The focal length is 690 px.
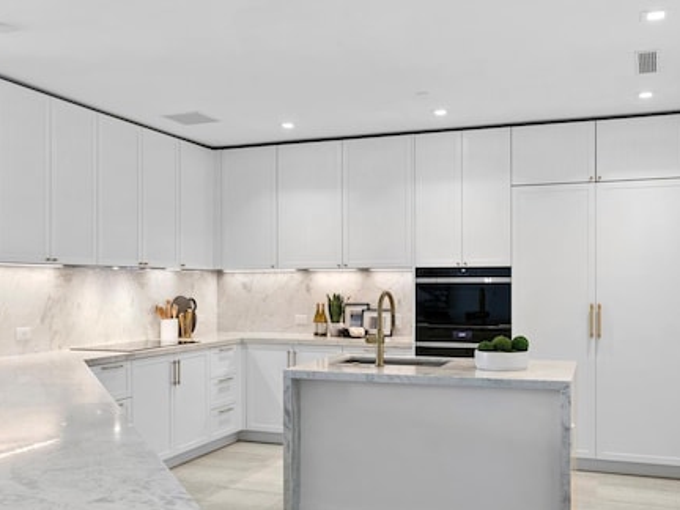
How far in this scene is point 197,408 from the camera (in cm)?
539

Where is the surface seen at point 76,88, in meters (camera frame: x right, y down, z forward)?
(-1.64, -1.03, 4.43)

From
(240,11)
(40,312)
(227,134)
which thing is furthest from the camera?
(227,134)

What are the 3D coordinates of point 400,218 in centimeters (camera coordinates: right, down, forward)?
(50, -30, 572)

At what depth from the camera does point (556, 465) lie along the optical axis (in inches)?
130

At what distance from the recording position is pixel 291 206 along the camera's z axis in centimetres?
612

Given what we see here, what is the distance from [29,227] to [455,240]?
3058 millimetres

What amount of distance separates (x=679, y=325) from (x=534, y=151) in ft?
5.38

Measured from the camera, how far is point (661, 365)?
15.9ft

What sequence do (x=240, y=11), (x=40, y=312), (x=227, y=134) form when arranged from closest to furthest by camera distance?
(x=240, y=11)
(x=40, y=312)
(x=227, y=134)

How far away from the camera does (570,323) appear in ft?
16.7

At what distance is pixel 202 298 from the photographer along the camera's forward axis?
258 inches

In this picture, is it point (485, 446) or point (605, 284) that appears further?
point (605, 284)

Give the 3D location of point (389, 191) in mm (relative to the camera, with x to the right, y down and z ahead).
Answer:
(412, -524, 5756)

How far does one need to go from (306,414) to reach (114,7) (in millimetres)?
2229

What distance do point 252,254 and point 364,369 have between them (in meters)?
2.77

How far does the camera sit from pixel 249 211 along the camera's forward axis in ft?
20.6

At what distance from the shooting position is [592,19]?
3247 mm

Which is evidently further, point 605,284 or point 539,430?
point 605,284

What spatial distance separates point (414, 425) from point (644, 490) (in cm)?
203

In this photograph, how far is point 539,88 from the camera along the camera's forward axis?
14.4 feet

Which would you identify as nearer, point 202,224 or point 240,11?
point 240,11

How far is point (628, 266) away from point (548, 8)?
2481 mm
